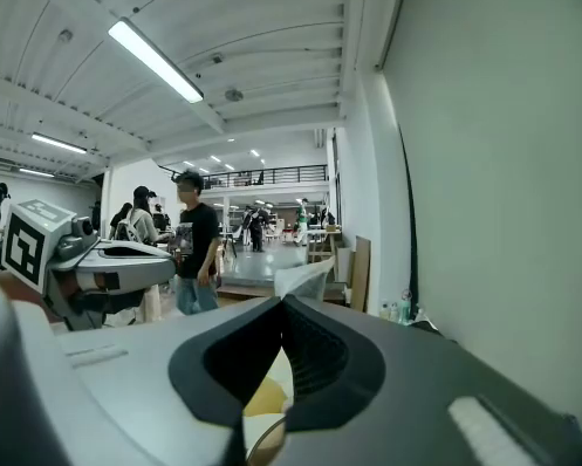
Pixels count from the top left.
**whats closer to the camera the spot at (189, 120) or the spot at (361, 59)**
It looks like the spot at (361, 59) is nearer.

**Estimate, in the real 3D scene, the distance from the spot at (144, 128) to the spot at (361, 59).**
Roughly 11.4 feet.

**Give an estimate of the distance between the spot at (141, 82) and the spot at (339, 125).**
It comes to 9.2 feet.

**The spot at (339, 125) or the spot at (269, 237): which one is farther away from the camera?**
I think the spot at (269, 237).

**The spot at (285, 98) is less than 10 feet from camera, true? Write 1 for yes and 0 for no.**
1

